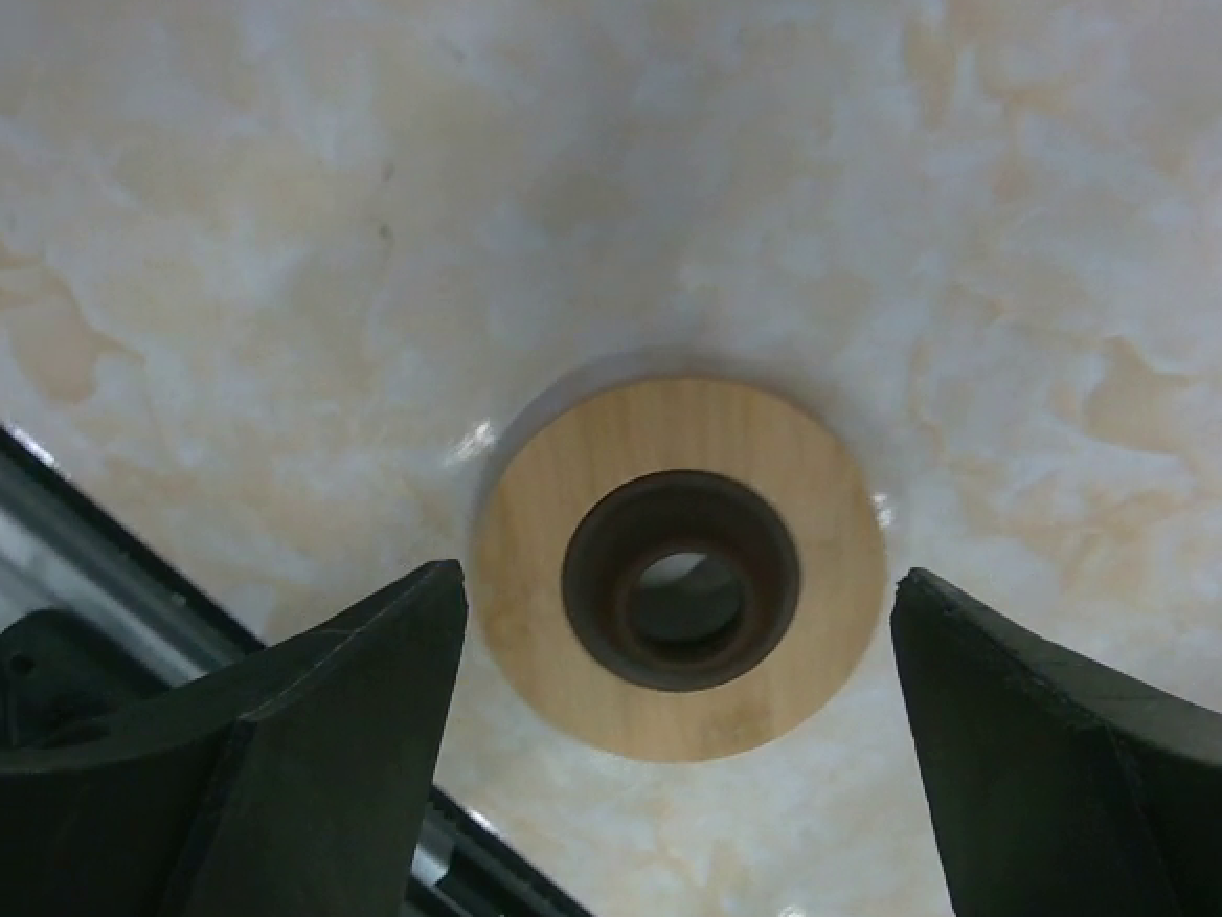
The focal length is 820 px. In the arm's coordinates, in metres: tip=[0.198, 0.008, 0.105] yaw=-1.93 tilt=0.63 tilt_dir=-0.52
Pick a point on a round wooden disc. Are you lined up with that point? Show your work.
Round wooden disc: pixel (653, 426)
Where the gripper would land, going straight down: (642, 483)
Offset right in the image ≈ 0.003 m
Offset up in the image ≈ 0.015 m
Image right, in the arm's axes = (cos(yaw), sin(yaw)) = (cos(-1.93), sin(-1.93)) = (-0.352, -0.936)
Image up, in the arm's axes = (-sin(yaw), cos(yaw)) = (0.936, -0.352)
Move = offset right × image right + offset up × image up = 0.003 × (-0.352, -0.936) + 0.015 × (0.936, -0.352) = (0.013, -0.008) m
New position = tip + move = (0.198, 0.008) + (0.013, -0.008) = (0.211, 0.000) m
Length of the move = √(0.013² + (-0.008)²) = 0.015 m
Lined up (within 0.02 m)? 0.015 < 0.02, so yes
